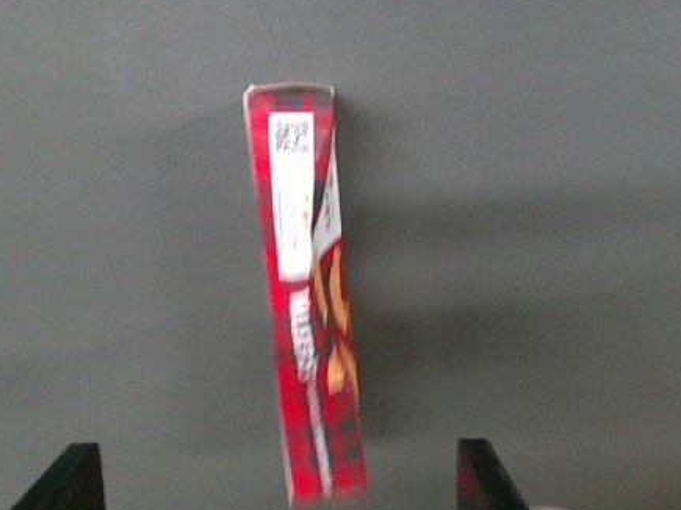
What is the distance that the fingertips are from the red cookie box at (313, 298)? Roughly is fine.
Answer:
about 136mm
